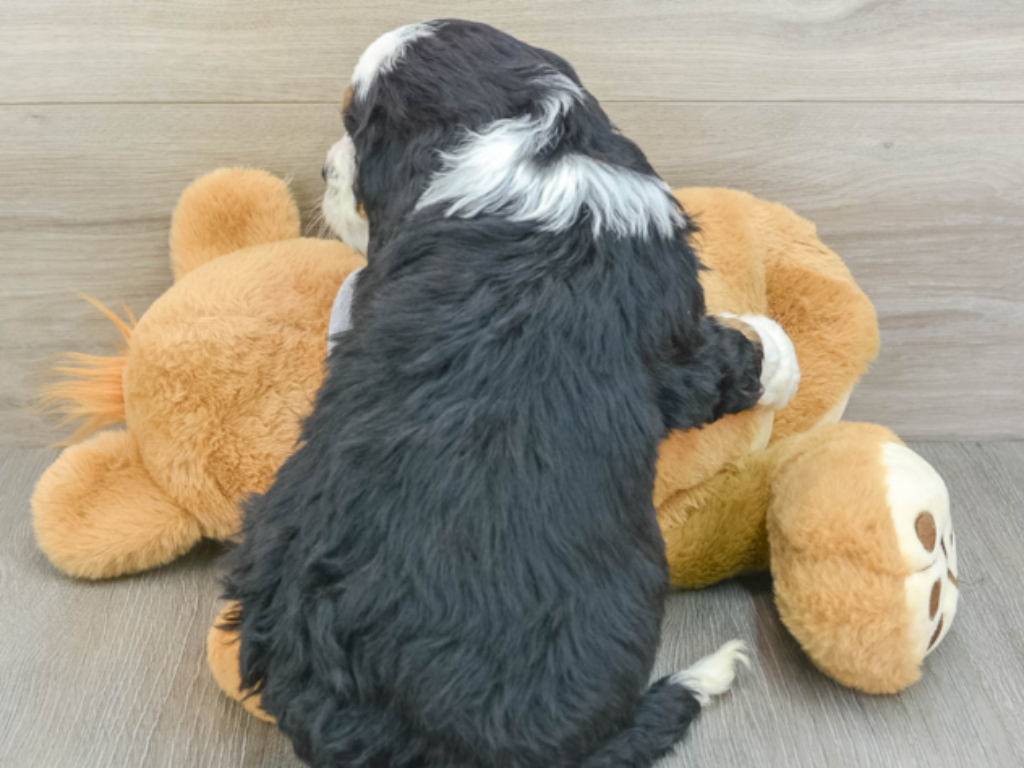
The black and white puppy near (491, 441) lies at roughly 51 cm from the camera.
The distance from the camera to the teddy bear near (705, 486) comes out to 64 cm.
The z-distance from the camera to the surface at (94, 247) is 76 cm.
The surface at (929, 266) sits 77 cm from the camera.
Between the surface at (516, 716) and the surface at (893, 57), the one that lies farther from the camera is the surface at (893, 57).
The distance from the teddy bear near (705, 486) to the black and white puppy near (491, 441) is 16 cm.
